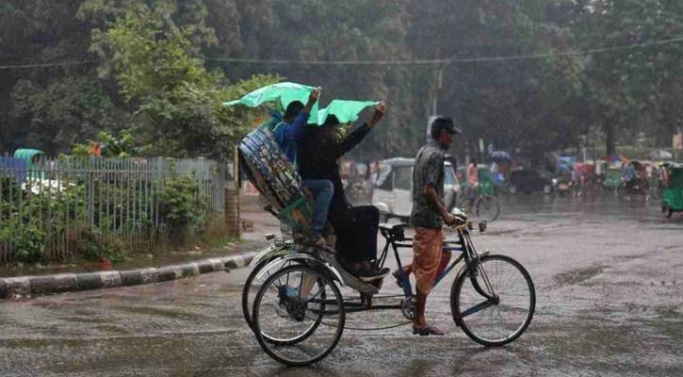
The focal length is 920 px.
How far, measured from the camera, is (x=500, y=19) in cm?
4750

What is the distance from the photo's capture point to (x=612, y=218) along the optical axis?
25.7 metres

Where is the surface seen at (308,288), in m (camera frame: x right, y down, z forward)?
(-0.25, 0.75, 6.90)

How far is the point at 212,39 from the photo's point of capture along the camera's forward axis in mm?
32562

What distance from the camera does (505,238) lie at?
18516 mm

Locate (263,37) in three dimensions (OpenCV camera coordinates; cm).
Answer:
(-343, -663, 4041)

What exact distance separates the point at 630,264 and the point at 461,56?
36267 millimetres

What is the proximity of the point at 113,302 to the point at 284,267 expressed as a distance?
12.5 feet

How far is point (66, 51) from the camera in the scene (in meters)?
35.2

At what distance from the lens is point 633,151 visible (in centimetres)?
7444

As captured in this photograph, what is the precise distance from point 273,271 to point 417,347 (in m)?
1.28

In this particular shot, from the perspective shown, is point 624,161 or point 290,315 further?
point 624,161

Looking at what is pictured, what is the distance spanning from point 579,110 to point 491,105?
4.77 m

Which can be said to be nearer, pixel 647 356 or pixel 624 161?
pixel 647 356

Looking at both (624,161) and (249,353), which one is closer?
(249,353)

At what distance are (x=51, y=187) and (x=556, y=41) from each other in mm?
39650

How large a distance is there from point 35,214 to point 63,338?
4967mm

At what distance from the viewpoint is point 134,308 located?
9.30m

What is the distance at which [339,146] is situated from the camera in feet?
23.6

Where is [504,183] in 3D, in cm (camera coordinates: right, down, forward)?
(803, -26, 4541)

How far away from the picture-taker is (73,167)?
12539 millimetres

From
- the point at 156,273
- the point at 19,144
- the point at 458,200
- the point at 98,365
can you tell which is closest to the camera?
the point at 98,365

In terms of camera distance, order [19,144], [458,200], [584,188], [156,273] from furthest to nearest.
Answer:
[584,188]
[19,144]
[458,200]
[156,273]
